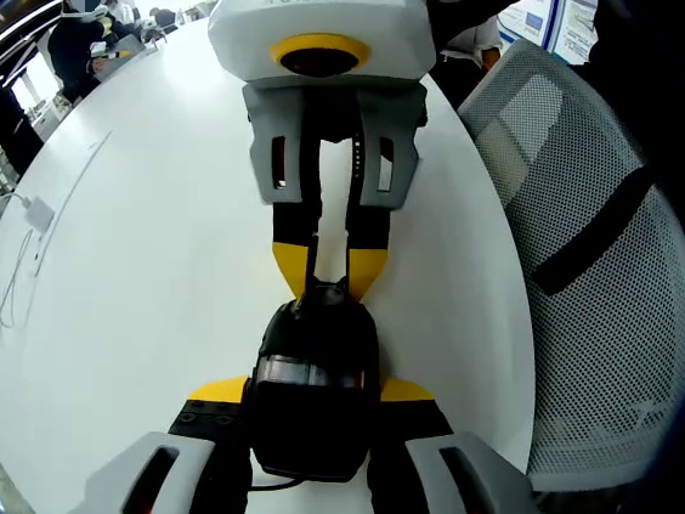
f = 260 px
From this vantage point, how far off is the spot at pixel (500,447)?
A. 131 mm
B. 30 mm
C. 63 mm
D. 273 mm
A. 131 mm
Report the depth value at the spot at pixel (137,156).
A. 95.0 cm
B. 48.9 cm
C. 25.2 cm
C. 25.2 cm
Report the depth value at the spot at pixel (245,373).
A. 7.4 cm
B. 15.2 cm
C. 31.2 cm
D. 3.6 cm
B. 15.2 cm
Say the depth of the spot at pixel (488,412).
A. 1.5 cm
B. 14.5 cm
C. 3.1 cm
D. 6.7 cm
B. 14.5 cm
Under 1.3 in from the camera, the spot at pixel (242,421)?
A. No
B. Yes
A. No
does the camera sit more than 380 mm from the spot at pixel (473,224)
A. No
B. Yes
A. No
